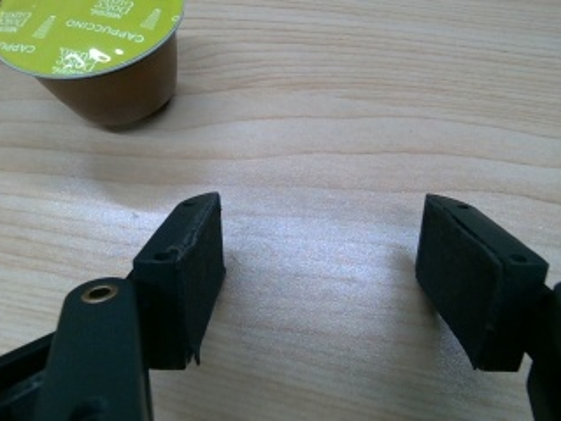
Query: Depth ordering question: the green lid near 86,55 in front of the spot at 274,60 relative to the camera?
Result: Yes.
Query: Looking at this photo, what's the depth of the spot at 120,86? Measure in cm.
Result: Depth: 10.8 cm.
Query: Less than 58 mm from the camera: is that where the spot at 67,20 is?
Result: No.
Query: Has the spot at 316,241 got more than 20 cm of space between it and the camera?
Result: No.
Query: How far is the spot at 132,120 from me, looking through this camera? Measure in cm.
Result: Depth: 12.7 cm.
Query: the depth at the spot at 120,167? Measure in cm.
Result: Somewhere near 12.5 cm.
